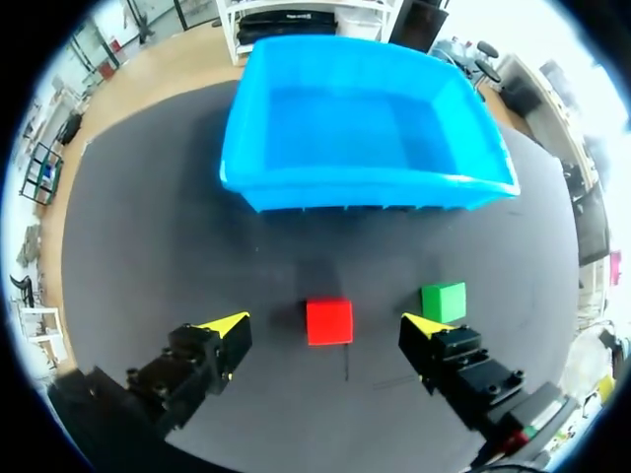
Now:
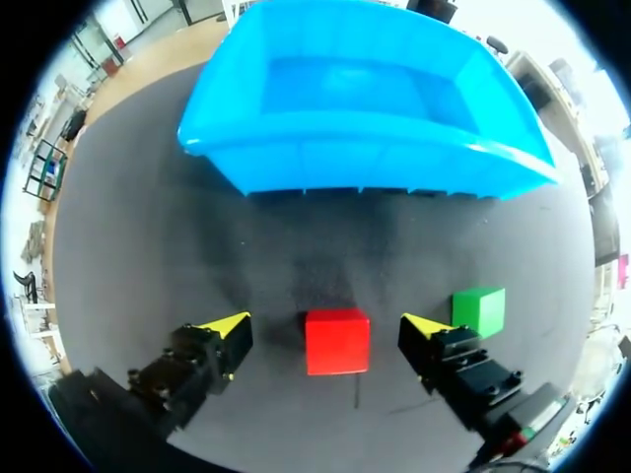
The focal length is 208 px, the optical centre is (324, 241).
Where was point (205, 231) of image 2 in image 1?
[224, 240]
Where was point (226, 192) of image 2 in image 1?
[240, 209]
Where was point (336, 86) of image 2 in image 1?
[328, 117]
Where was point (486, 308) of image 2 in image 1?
[447, 298]
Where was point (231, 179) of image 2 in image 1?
[249, 202]
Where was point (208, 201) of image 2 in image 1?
[226, 216]
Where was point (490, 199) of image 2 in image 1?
[457, 209]
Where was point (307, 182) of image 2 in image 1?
[306, 204]
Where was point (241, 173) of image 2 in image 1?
[258, 199]
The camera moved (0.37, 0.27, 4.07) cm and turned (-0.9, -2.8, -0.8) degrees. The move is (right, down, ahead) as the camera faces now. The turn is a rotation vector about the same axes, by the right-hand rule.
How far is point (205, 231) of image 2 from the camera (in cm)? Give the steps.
In image 1: (224, 240)
Lens distortion: too large to triangulate
Estimated depth ~ 12.0 cm
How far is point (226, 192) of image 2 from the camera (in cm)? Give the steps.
In image 1: (240, 209)
Lens distortion: too large to triangulate
Estimated depth ~ 12.4 cm
